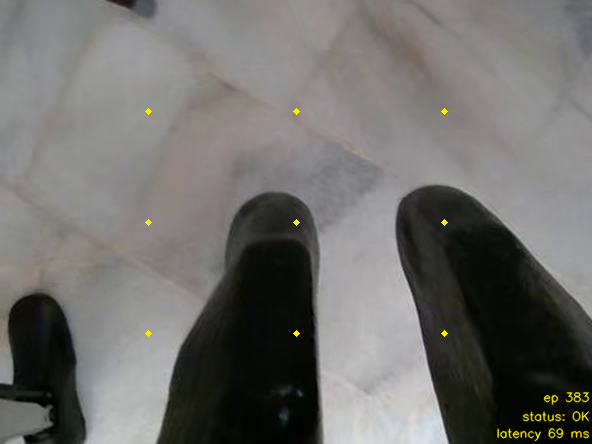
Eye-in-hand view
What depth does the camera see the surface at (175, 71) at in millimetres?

673

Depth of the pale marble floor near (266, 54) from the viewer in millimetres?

675

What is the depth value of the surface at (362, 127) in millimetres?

673

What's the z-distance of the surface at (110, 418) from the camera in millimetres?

663

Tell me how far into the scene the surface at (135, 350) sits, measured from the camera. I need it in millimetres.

664

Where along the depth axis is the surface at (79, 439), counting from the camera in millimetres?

646

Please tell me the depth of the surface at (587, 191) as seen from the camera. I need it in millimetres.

666

